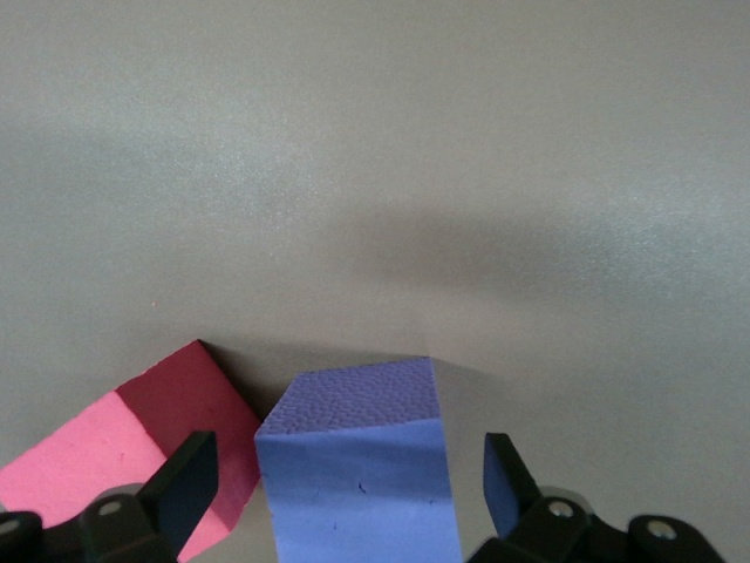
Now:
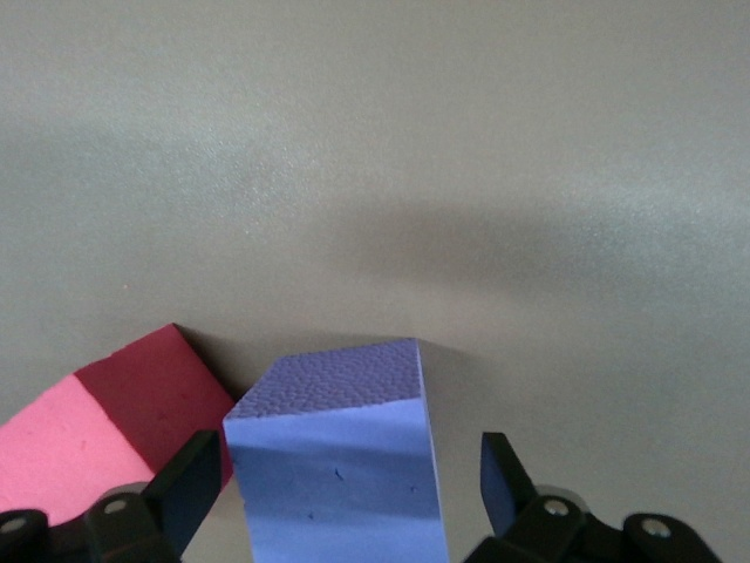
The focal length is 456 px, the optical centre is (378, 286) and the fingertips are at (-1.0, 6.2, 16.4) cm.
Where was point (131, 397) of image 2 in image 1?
[165, 412]
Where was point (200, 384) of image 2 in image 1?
[227, 399]
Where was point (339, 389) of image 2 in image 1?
[361, 408]
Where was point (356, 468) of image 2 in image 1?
[379, 483]
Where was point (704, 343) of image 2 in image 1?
[704, 364]
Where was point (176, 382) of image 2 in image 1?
[204, 398]
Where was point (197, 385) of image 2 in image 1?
[224, 400]
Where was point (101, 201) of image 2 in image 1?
[133, 222]
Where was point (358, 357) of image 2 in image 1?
[376, 375]
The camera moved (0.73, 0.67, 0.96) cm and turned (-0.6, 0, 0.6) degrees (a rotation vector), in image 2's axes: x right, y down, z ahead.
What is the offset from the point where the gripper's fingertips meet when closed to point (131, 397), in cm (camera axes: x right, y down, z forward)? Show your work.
In image 1: (165, 412)
Lens distortion: small
With the camera's turn undone = (165, 412) rotated by (0.6, 0, -0.6) degrees = (167, 409)
Parallax in x = 167 - 131 = 36 px
Pixels from centre = 167 - 378 = -211 px
Depth = (focal length × move right - pixels from centre × move ahead) / parallax = (456 × 0.73 - (-211) × 0.96) / 36 = (332.88 - (-202.56)) / 36 = 535.44 / 36 = 14.9 cm
Right of the camera = (x - centre x) × depth / focal length = (131 - 378) × 14.9 / 456 = -8.1 cm
Down from the camera = (y - centre y) × depth / focal length = (397 - 286) × 14.9 / 456 = 3.6 cm
From the fingertips = (right, down, depth) - fingertips = (-8.1, 3.6, 14.9) - (-1.0, 6.2, 16.4) = (-7.1, -2.6, -1.5) cm
Is that point where the fingertips would close? no
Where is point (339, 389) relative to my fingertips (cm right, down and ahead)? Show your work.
In image 1: (361, 408)
Lens distortion: small
With the camera's turn undone = (361, 408) rotated by (0.6, 0, -0.6) degrees = (362, 403)
Parallax in x = 362 - 339 = 23 px
Pixels from centre = 362 - 378 = -16 px
Depth = (focal length × move right - pixels from centre × move ahead) / parallax = (456 × 0.73 - (-16) × 0.96) / 23 = (332.88 - (-15.36)) / 23 = 348.24 / 23 = 15.1 cm
Right of the camera = (x - centre x) × depth / focal length = (339 - 378) × 15.1 / 456 = -1.3 cm
Down from the camera = (y - centre y) × depth / focal length = (389 - 286) × 15.1 / 456 = 3.4 cm
From the fingertips = (right, down, depth) - fingertips = (-1.3, 3.4, 15.1) - (-1.0, 6.2, 16.4) = (-0.3, -2.8, -1.3) cm
Is that point where the fingertips would close? no
